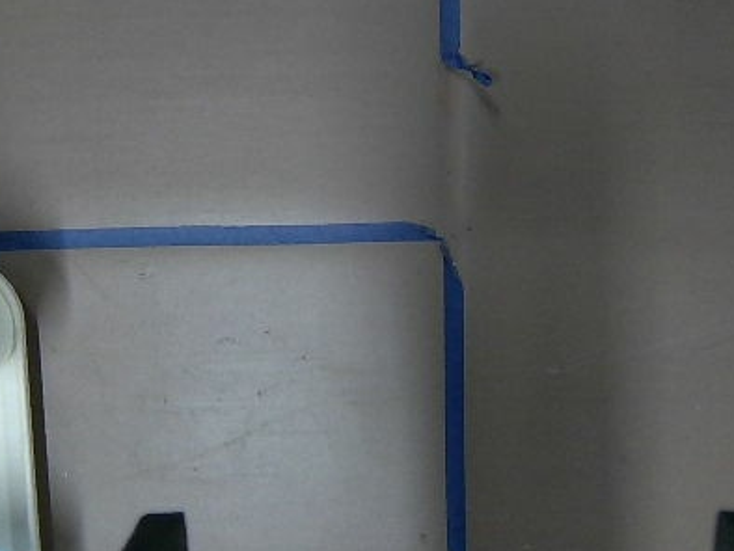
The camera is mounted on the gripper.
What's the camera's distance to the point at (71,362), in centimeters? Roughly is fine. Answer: 46
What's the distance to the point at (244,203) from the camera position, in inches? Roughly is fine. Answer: 17
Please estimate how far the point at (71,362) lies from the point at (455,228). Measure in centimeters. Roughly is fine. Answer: 21
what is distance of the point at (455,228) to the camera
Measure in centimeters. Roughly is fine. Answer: 44
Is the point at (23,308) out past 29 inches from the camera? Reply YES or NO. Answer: NO.
